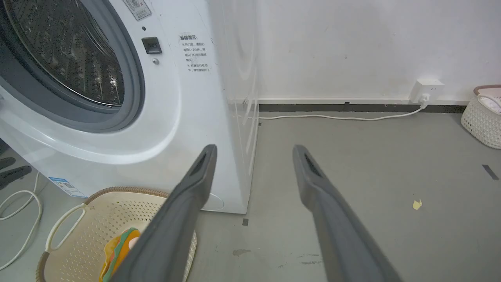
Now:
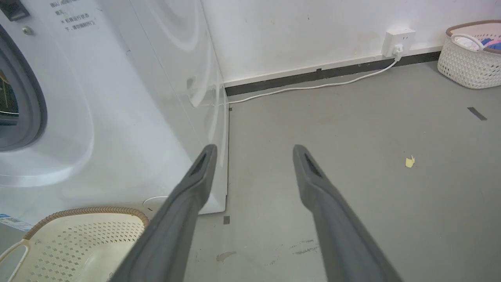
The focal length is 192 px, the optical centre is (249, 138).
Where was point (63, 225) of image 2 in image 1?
[114, 198]
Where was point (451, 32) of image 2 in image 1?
[479, 91]
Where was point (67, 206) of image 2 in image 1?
[121, 183]
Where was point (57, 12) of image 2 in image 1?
[187, 59]
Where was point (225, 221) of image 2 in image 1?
[244, 223]
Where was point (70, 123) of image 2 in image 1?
[155, 124]
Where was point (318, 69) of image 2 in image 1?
[346, 103]
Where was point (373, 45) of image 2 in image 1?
[402, 90]
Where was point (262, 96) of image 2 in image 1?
[291, 117]
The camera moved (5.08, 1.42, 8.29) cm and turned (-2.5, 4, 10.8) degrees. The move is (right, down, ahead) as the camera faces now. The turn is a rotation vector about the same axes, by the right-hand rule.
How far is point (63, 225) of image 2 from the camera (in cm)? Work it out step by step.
Same point in image 1: (114, 198)
Lens distortion: too large to triangulate
Depth by eye ≈ 40.6 cm
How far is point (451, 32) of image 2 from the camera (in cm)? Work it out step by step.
Same point in image 1: (479, 91)
Lens distortion: too large to triangulate
Depth by eye ≈ 64.1 cm
